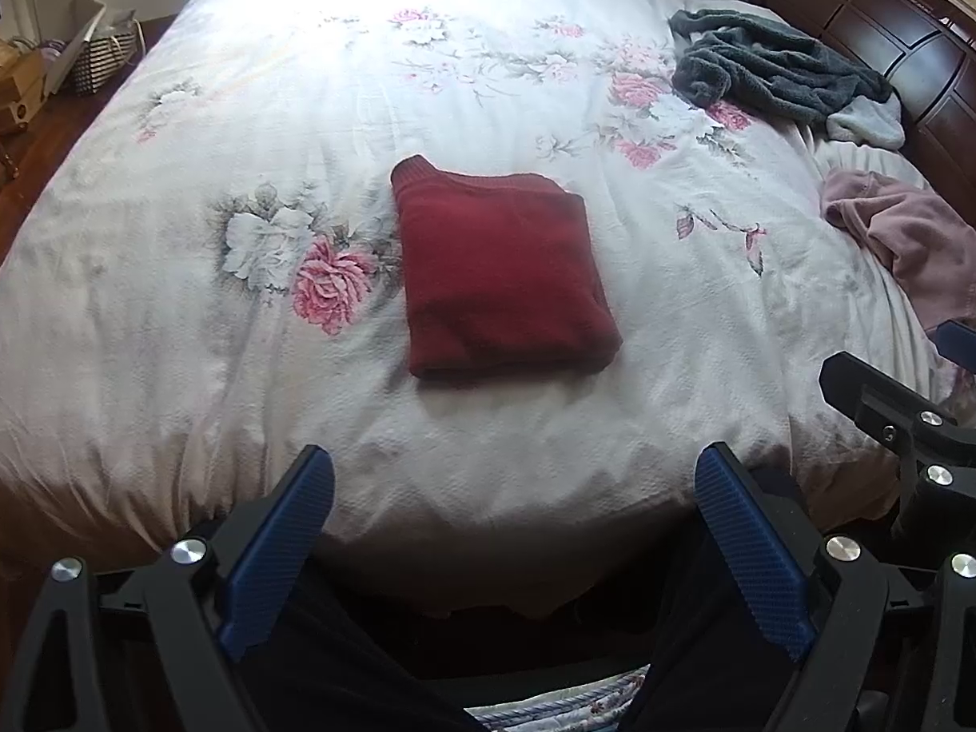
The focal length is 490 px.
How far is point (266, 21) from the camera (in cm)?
87.3
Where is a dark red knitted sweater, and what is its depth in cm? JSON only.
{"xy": [503, 285], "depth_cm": 54.6}
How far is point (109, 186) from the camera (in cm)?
54.4
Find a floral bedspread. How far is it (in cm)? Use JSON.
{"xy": [192, 311], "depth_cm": 46.9}
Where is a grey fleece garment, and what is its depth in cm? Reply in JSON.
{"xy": [764, 65], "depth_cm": 92.7}
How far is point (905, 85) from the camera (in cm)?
94.4
